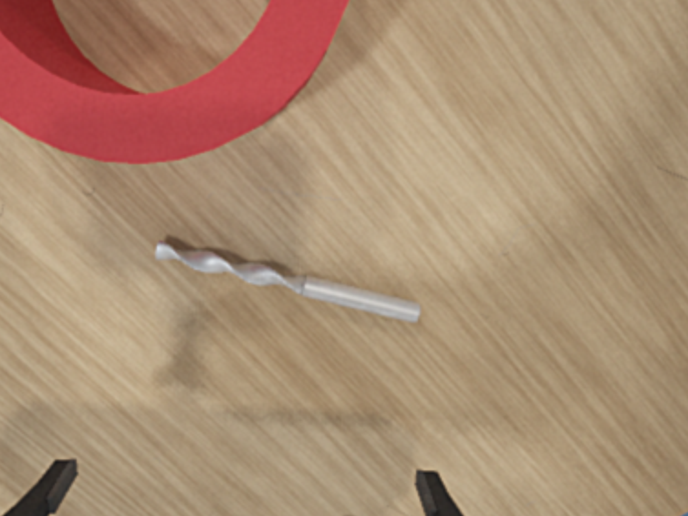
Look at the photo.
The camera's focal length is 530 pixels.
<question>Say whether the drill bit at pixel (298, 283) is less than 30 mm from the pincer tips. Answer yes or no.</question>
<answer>No.</answer>
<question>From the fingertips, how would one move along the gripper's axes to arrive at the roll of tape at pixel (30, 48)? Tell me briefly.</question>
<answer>It needs 52 mm left, 120 mm up and 5 mm forward.</answer>
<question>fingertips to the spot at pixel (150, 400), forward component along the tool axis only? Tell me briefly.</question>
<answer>I'd say 45 mm.</answer>
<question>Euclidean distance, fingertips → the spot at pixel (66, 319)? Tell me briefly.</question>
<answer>The fingertips are 89 mm from the spot at pixel (66, 319).</answer>
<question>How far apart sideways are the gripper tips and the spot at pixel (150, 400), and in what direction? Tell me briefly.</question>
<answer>For the spot at pixel (150, 400): 41 mm left.</answer>
